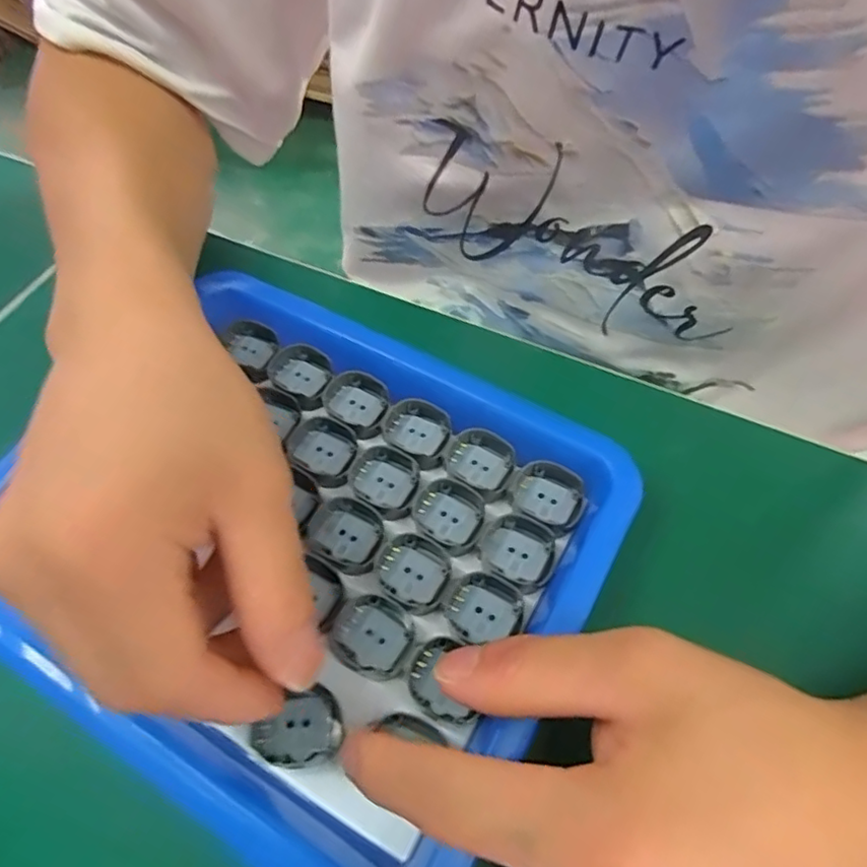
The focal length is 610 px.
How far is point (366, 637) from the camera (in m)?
0.210
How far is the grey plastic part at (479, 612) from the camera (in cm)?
21.4
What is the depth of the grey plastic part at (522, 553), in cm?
22.5
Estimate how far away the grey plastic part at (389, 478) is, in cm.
24.3
